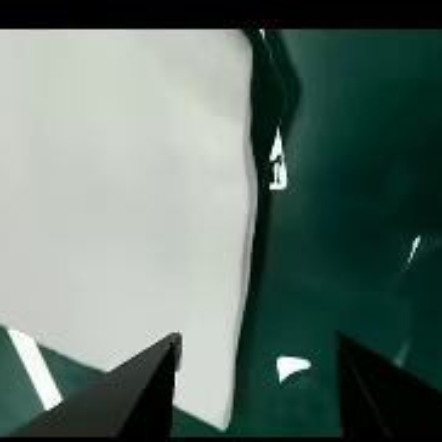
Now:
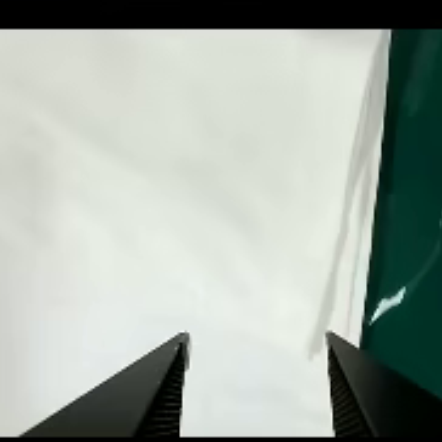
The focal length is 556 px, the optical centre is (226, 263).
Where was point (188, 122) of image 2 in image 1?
out of view
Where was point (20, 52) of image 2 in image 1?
out of view
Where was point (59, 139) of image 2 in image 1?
out of view
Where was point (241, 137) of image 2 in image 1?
out of view
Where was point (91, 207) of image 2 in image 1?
out of view
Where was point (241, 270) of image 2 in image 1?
out of view
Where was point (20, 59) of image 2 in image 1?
out of view
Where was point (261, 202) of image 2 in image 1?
out of view
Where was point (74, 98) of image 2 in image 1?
out of view
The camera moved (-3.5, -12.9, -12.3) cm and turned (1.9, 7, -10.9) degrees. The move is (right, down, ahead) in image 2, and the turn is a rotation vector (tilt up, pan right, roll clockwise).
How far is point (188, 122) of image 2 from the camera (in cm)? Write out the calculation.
In image 1: out of view, so can't triangulate
Estimated depth ≈ 27.3 cm
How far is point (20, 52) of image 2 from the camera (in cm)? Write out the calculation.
In image 1: out of view, so can't triangulate
Estimated depth ≈ 29.0 cm
